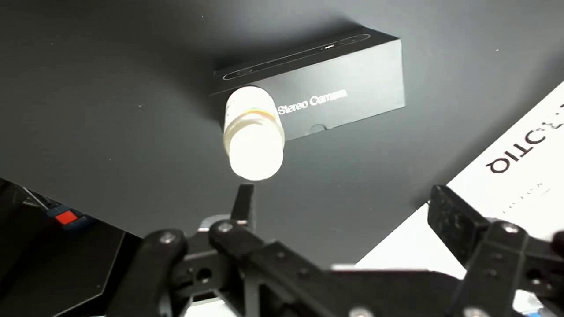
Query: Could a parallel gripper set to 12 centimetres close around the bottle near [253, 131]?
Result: Yes.
